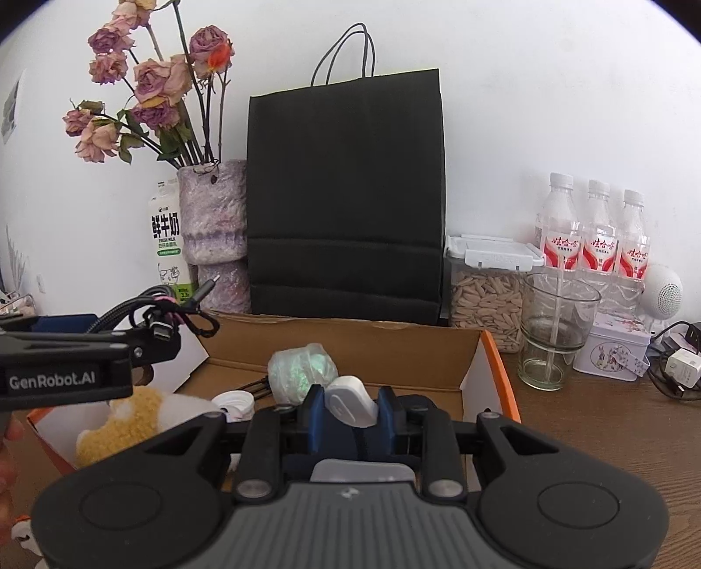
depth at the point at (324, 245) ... 0.388 m
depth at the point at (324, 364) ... 0.264 m
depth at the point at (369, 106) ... 0.309 m
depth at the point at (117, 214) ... 0.635 m
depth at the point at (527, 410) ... 0.272 m
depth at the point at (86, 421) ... 0.195 m
